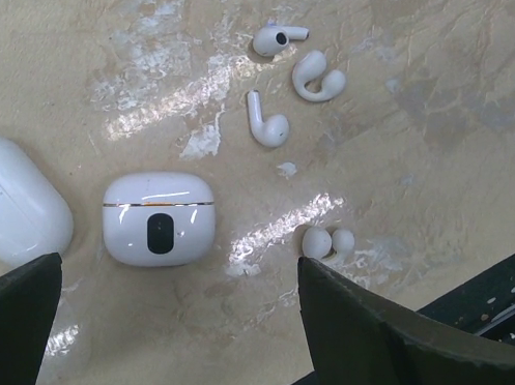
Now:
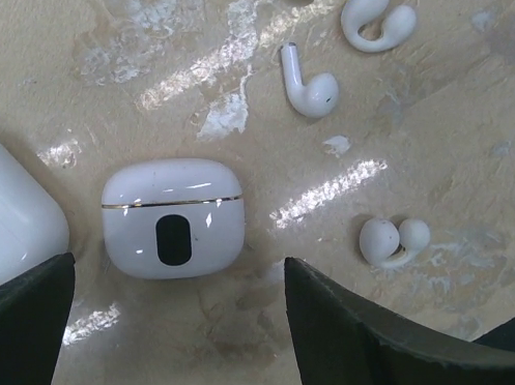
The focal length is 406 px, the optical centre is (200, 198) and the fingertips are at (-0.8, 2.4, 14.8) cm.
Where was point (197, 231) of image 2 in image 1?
[180, 227]
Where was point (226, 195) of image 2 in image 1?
[202, 200]
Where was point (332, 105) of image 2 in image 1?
[284, 138]
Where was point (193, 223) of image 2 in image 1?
[176, 220]
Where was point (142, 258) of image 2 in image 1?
[132, 249]
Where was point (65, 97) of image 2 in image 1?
[77, 118]
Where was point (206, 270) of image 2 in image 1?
[184, 260]
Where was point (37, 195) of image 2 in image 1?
[51, 193]
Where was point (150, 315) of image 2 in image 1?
[134, 299]
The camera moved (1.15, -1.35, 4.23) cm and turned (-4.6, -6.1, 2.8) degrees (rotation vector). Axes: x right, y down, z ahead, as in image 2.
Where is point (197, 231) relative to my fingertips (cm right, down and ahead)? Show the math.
Match in image 1: (180, 227)
Lens distortion: small
With the camera's turn undone = (180, 227) rotated by (4.6, 6.1, -2.8) degrees = (224, 194)
Disparity in y = 194 - 231 = -37 px
Pixels from centre = 194 - 198 = -4 px
Depth = (focal length * move down - pixels from centre * move ahead) / disparity = (406 * (-1.35) - (-4) * 4.23) / (-37) = (-548.1 - (-16.92)) / (-37) = -531.18 / (-37) = 14.4 cm
Right of the camera = (x - centre x) * depth / focal length = (197 - 200) * 14.4 / 406 = -0.1 cm
Down from the camera = (y - centre y) * depth / focal length = (231 - 198) * 14.4 / 406 = 1.2 cm
Offset = (right, down, depth) - fingertips = (-0.1, 1.2, 14.4) - (-0.8, 2.4, 14.8) = (0.7, -1.2, -0.4) cm
Would the fingertips close on that exact spot? maybe
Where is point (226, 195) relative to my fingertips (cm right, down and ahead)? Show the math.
Match in image 1: (202, 200)
Lens distortion: small
With the camera's turn undone = (202, 200) rotated by (4.6, 6.1, -2.8) degrees = (245, 166)
Disparity in y = 166 - 195 = -29 px
Pixels from centre = 166 - 198 = -32 px
Depth = (focal length * move down - pixels from centre * move ahead) / disparity = (406 * (-1.35) - (-32) * 4.23) / (-29) = (-548.1 - (-135.36)) / (-29) = -412.74 / (-29) = 14.2 cm
Right of the camera = (x - centre x) * depth / focal length = (226 - 200) * 14.2 / 406 = 0.9 cm
Down from the camera = (y - centre y) * depth / focal length = (195 - 198) * 14.2 / 406 = -0.1 cm
Offset = (right, down, depth) - fingertips = (0.9, -0.1, 14.2) - (-0.8, 2.4, 14.8) = (1.7, -2.5, -0.6) cm
Would the fingertips close on that exact spot? no
